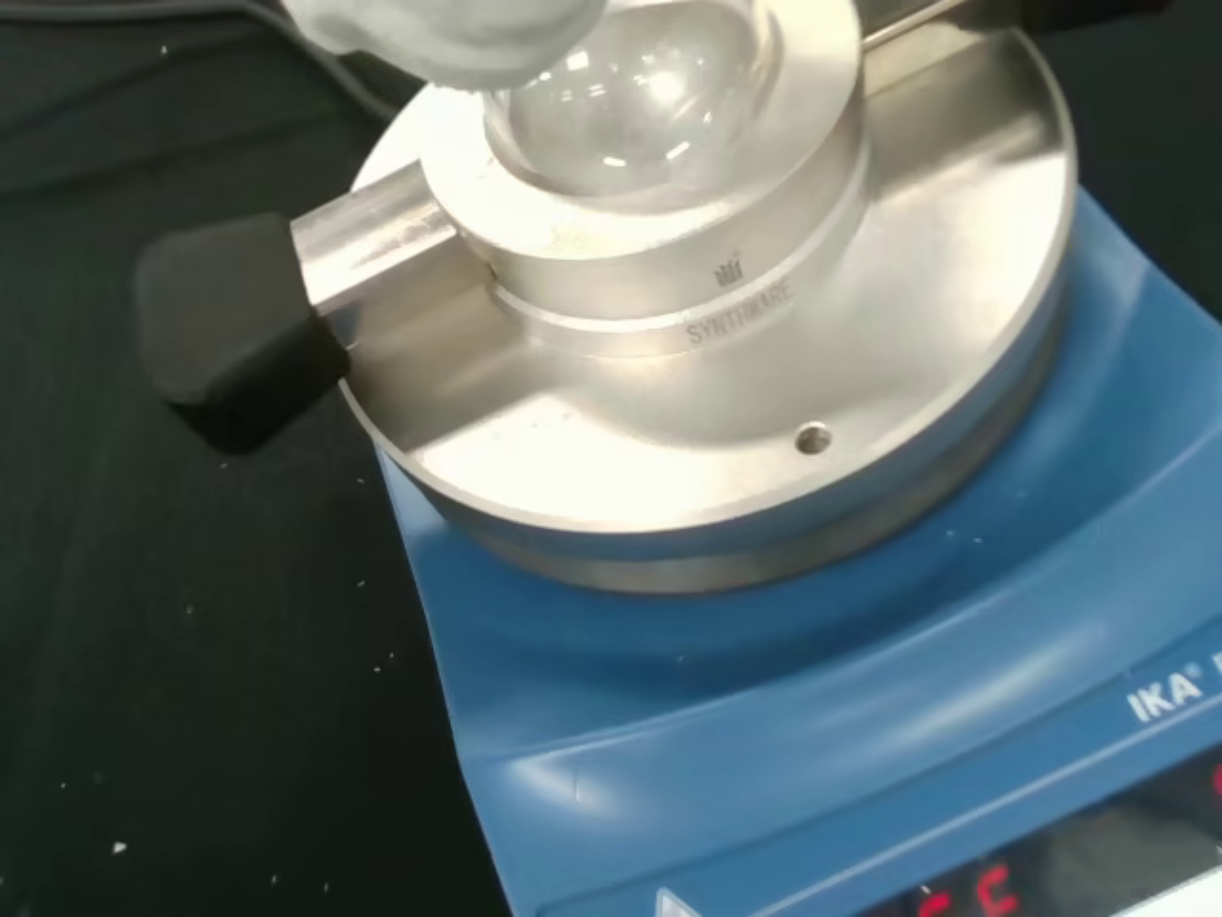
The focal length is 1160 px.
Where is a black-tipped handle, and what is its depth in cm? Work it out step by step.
Location: (239, 348)
Opposite edges: (147, 370), (308, 299)
Size in the image = sqrt((308 - 147)^2 + (370 - 299)^2) = 176 px
Actual size: about 3.1 cm
Depth = focal length * actual size / size in the image = 1160 * 3.1 / 176 = 20.4 cm
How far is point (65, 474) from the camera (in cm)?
35.1
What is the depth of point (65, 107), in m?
0.455
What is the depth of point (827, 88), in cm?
19.1
